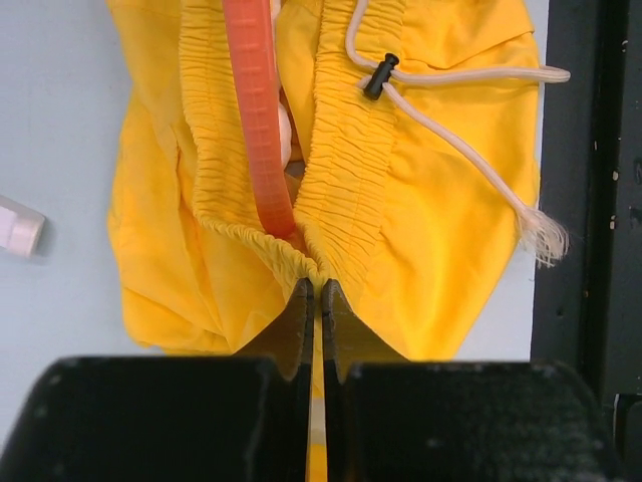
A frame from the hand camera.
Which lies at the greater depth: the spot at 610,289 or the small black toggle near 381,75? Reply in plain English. Depth comparison of the spot at 610,289 and the small black toggle near 381,75: the farther is the spot at 610,289.
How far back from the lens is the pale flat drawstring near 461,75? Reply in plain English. The pale flat drawstring near 461,75 appears at a camera distance of 20.4 centimeters.
